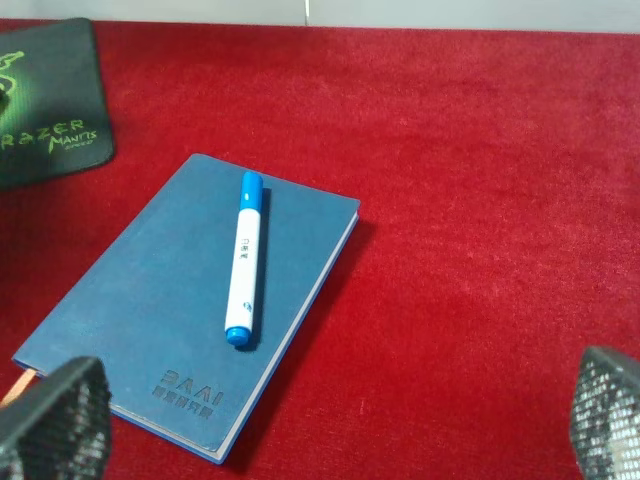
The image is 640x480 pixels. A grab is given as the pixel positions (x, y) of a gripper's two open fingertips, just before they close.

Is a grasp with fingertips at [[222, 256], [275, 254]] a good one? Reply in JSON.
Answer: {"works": true}

